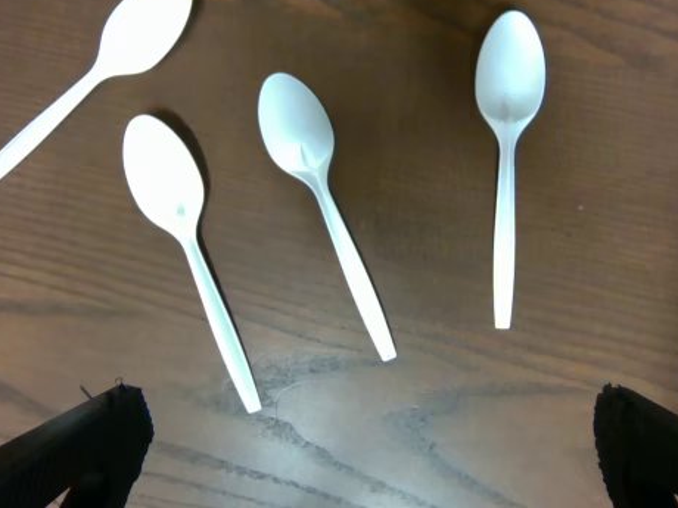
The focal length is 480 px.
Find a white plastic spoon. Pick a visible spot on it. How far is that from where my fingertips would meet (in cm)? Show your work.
Where the fingertips would meet: pixel (361, 413), depth ≈ 9.5 cm
White plastic spoon: pixel (512, 61), depth ≈ 25.3 cm
Forward = object depth − fingertip depth = 25.3 − 9.5 = 15.8 cm
Right of the fingertips ≈ 7.8 cm
Down from the fingertips ≈ -13.1 cm
Total distance = √(forward² + right² + down²) = √(15.8² + 7.8² + (-13.1)²) = 22.0 cm
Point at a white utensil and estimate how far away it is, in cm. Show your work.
Location: (292, 115)
Opposite edges: (272, 75), (393, 356)
Size in the image = √((393 − 272)² + (356 − 75)²) = 306 px
Physical size ≈ 16.9 cm
Depth = focal length × physical size / size in the image = 480 × 16.9 / 306 = 26.5 cm
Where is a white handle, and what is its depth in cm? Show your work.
Location: (217, 311)
Opposite edges: (189, 242), (255, 411)
Size in the image = √((255 − 189)² + (411 − 242)²) = 181 px
Physical size ≈ 9.9 cm
Depth = focal length × physical size / size in the image = 480 × 9.9 / 181 = 26.3 cm
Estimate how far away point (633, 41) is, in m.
0.267
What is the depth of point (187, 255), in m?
0.261
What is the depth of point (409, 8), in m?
0.266
